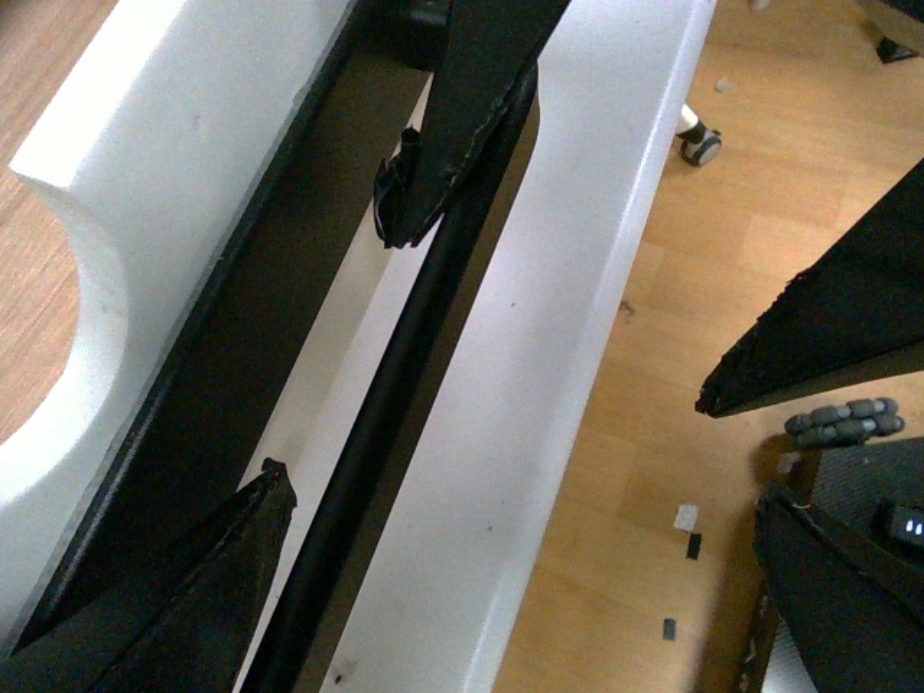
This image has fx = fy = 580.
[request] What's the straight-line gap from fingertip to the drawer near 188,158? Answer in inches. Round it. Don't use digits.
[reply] Three inches.
